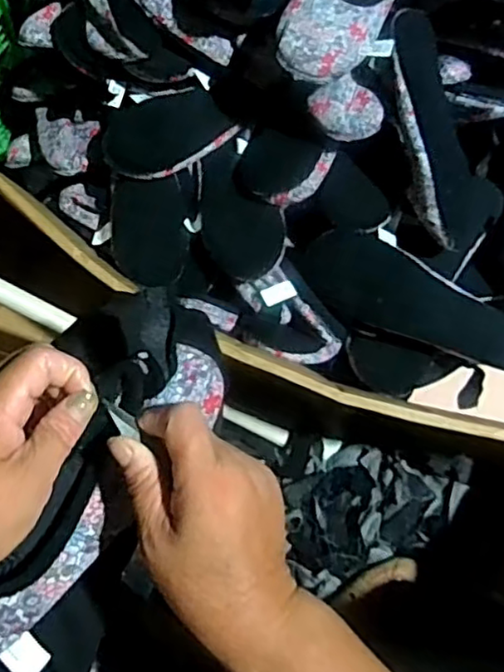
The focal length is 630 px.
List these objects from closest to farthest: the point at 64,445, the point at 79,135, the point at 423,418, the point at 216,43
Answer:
the point at 64,445, the point at 423,418, the point at 216,43, the point at 79,135

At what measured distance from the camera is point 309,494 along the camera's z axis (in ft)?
2.70

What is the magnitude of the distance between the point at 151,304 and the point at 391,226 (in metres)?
0.46

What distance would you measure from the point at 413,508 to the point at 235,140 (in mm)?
478

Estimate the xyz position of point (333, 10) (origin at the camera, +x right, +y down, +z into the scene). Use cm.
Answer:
(8.4, -33.1, 61.5)

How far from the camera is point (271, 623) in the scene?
33.8 cm

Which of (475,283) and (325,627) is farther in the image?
(475,283)

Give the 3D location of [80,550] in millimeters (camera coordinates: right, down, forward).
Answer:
(-100, 123, 380)

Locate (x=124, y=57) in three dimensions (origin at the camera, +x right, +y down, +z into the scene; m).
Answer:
(-0.143, -0.316, 0.669)

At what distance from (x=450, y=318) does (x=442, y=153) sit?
0.577ft

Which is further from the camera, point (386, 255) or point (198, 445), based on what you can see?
point (386, 255)

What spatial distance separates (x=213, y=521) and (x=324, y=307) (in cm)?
43.4

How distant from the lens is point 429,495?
0.78 meters

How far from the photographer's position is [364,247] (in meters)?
0.72

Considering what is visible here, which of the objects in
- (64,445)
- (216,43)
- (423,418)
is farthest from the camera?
(216,43)

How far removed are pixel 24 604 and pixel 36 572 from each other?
21 millimetres

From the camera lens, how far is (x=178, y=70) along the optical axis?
28.29 inches

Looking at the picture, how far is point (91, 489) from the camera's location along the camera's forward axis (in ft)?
1.25

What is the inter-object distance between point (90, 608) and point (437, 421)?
0.34 meters

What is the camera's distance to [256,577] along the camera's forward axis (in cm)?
34.2

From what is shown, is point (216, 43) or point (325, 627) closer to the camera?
point (325, 627)

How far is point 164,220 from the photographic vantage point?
2.386ft

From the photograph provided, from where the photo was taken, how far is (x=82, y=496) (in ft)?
1.24
